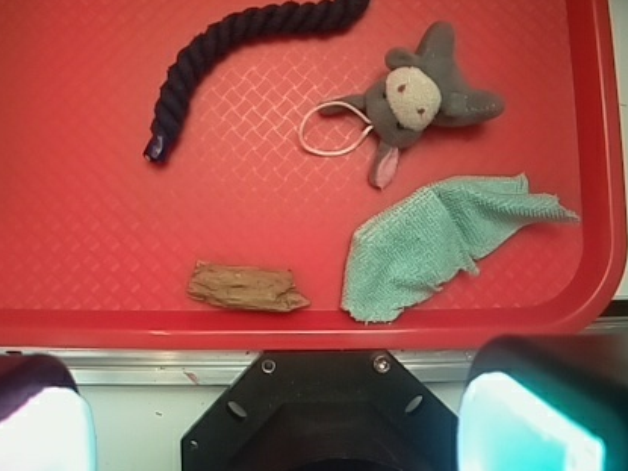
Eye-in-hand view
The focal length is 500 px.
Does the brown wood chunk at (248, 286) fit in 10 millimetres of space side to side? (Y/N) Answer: N
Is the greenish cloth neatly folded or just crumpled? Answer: It's loosely crumpled, with one end bunched into a narrow tip.
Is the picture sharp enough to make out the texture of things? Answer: Yes, it's fairly clear, and the weave of the cloth and the pattern on the tray both show.
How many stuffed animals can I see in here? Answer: Just one.
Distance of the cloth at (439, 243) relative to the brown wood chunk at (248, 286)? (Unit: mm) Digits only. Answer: 104
